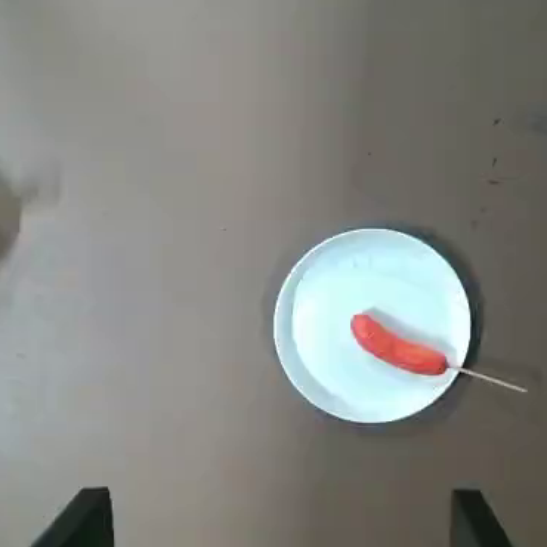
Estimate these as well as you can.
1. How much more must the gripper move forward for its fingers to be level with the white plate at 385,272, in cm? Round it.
39 cm
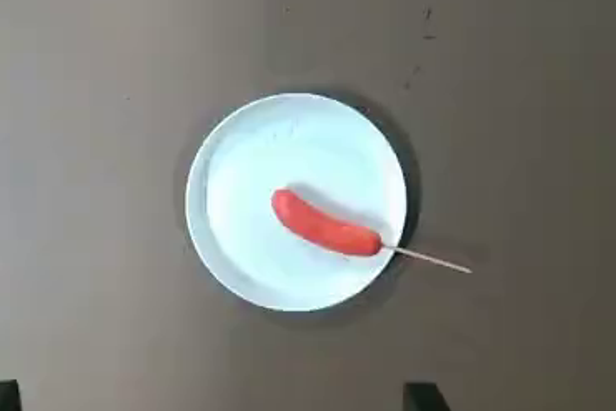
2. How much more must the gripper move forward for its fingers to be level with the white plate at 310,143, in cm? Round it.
40 cm
